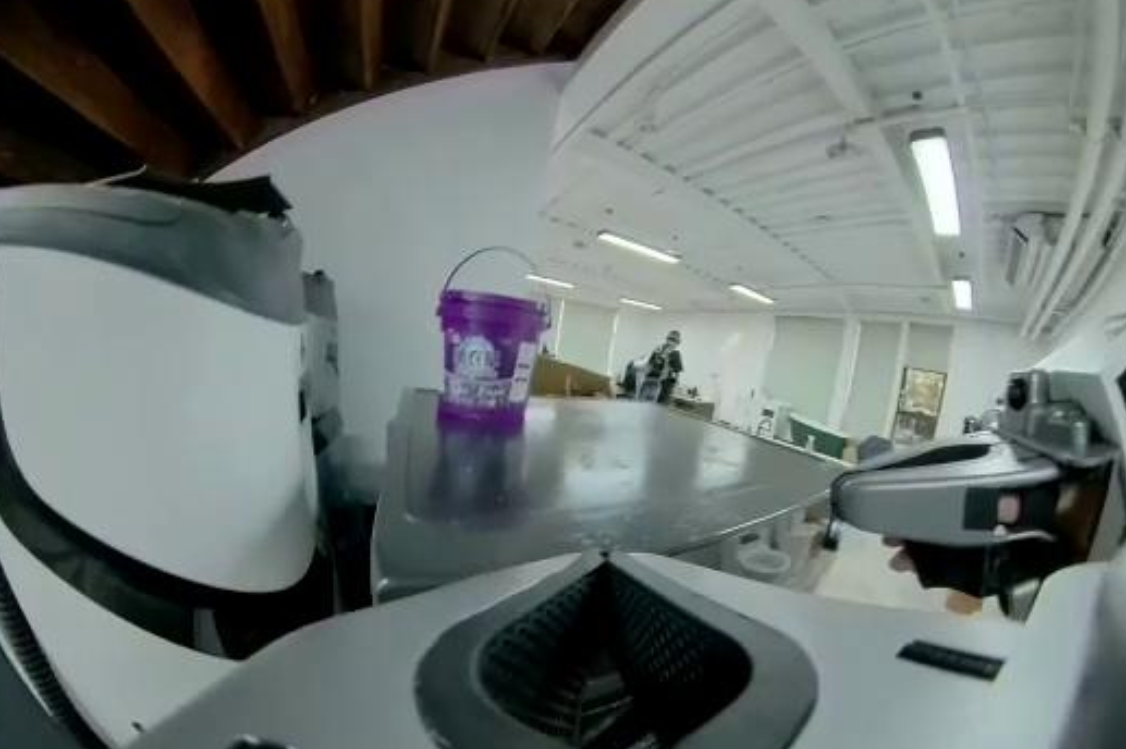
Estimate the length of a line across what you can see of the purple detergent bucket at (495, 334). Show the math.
Real size ~ 12.8 cm
Opposite edges: (445, 338), (539, 338)
Size in the image = 539 - 445 = 94 px
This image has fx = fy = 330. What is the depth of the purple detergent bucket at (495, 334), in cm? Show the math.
Depth = focal length * real size / size in the image = 330 * 12.8 / 94 = 44.9 cm
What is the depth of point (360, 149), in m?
1.016
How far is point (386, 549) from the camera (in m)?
0.146
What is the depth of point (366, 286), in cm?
118.8
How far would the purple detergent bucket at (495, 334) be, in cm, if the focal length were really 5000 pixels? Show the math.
Depth = focal length * real size / size in the image = 5000 * 12.8 / 94 = 680.9 cm
